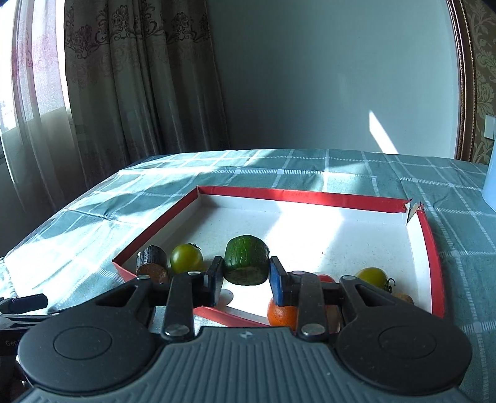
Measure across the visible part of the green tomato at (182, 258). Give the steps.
True span ~ 3.4 cm
Endpoints: (169, 260), (202, 256)
Span in pixels = sqrt((202 - 169)**2 + (260 - 256)**2) = 33 px
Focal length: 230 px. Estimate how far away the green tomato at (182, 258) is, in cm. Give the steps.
Depth = focal length * true span / span in pixels = 230 * 3.4 / 33 = 23.7 cm
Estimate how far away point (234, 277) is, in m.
0.13
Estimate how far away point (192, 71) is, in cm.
103.8
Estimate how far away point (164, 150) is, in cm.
103.2
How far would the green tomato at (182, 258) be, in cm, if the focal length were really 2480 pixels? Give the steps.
Depth = focal length * true span / span in pixels = 2480 * 3.4 / 33 = 255.5 cm
